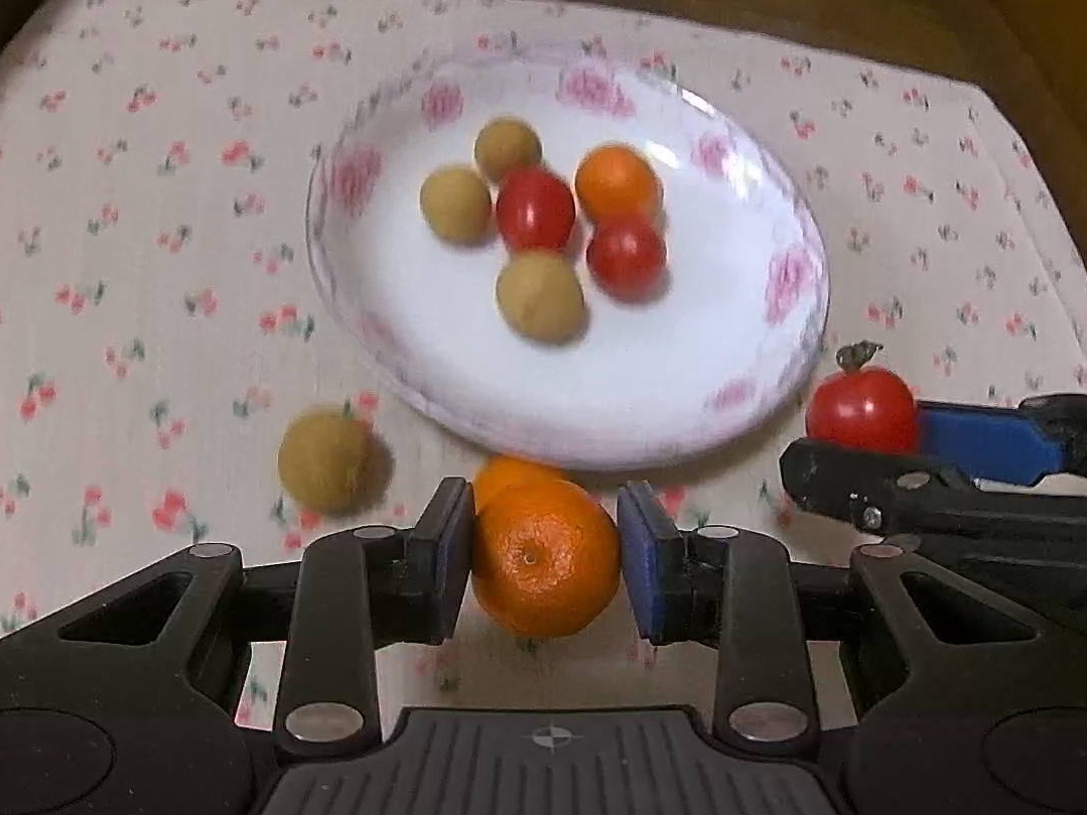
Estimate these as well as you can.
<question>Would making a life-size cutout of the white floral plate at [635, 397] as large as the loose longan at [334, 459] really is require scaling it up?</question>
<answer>no</answer>
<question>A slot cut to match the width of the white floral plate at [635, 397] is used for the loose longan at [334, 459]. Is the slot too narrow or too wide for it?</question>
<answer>too wide</answer>
